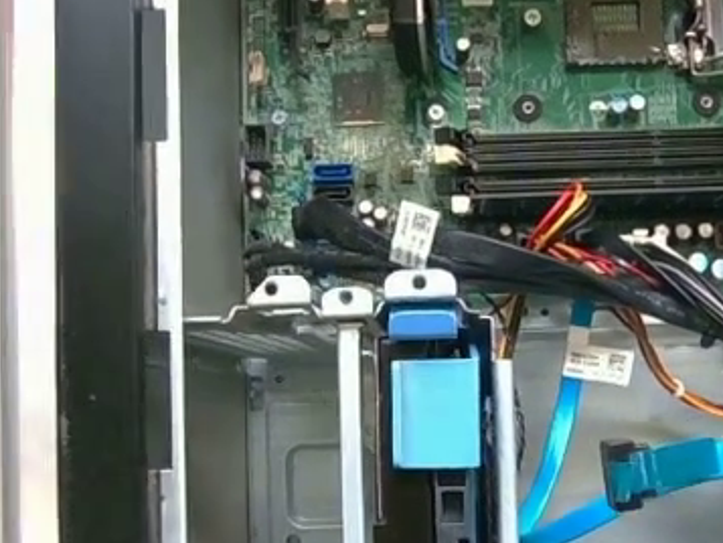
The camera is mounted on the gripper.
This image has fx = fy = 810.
### Checking: how far is the surface at (x=21, y=339) from my camera right now? A rough figure will do.
around 37 cm

### What's the distance from my viewpoint to the surface at (x=77, y=467)? A rough figure will do.
around 18 cm

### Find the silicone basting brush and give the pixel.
can't see any silicone basting brush

